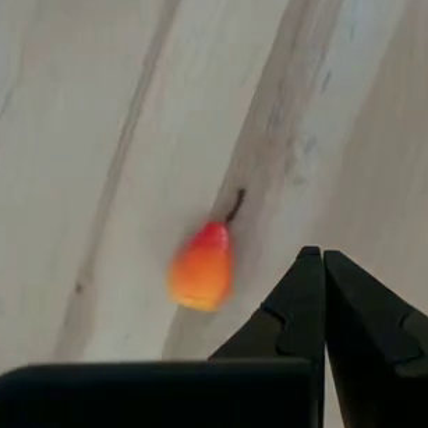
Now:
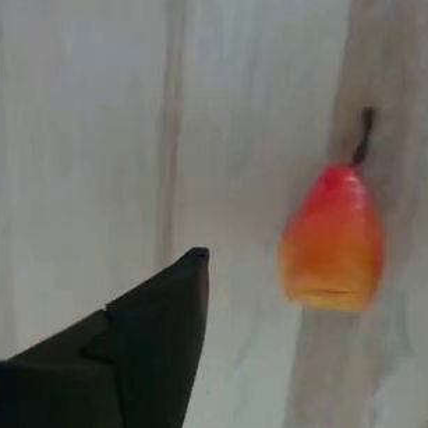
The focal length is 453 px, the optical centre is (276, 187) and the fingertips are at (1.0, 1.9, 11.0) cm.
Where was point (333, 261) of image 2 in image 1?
[201, 279]
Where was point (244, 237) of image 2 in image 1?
[149, 254]
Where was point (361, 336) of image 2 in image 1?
[212, 331]
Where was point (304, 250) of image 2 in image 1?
[185, 269]
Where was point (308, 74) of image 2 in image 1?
[210, 162]
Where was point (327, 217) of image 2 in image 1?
[203, 252]
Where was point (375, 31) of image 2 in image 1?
[253, 147]
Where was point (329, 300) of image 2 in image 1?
[195, 302]
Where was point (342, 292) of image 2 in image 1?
[202, 298]
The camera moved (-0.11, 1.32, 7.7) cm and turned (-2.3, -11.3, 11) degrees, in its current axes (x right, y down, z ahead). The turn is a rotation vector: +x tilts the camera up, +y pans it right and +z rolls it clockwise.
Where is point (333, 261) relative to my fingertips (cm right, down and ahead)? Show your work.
Match in image 1: (201, 279)
Lens distortion: small
Without the rotation = (201, 279) rotated by (2.3, 11.3, -11) degrees = (308, 263)
Parallax in x = 308 − 333 = -25 px
Pixels from centre = 308 − 276 = 32 px
Depth = (focal length × move right − pixels from centre × move ahead) / parallax = (453 × (-0.11) − 32 × 7.7) / (-25) = (-49.83 − 246.4) / (-25) = -296.23 / (-25) = 11.8 cm
Right of the camera = (x − centre x) × depth / focal length = (333 − 276) × 11.8 / 453 = 1.5 cm
Down from the camera = (y − centre y) × depth / focal length = (261 − 187) × 11.8 / 453 = 1.9 cm
From the fingertips = (right, down, depth) − fingertips = (1.5, 1.9, 11.8) − (1.0, 1.9, 11.0) = (0.5, 0.0, 0.8) cm
Between the fingers? maybe
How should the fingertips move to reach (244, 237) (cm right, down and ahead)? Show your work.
Match in image 1: (149, 254)
Lens distortion: small, but there's too little parallax to triangulate reliably
Estimated depth ≈ 13.3 cm
Right of the camera = (x − centre x) × depth / focal length = (244 − 276) × 13.3 / 453 = -0.9 cm
Down from the camera = (y − centre y) × depth / focal length = (237 − 187) × 13.3 / 453 = 1.5 cm
From the fingertips = (right, down, depth) − fingertips = (-0.9, 1.5, 13.3) − (1.0, 1.9, 11.0) = (-1.9, -0.4, 2.3) cm
Between the fingers? no
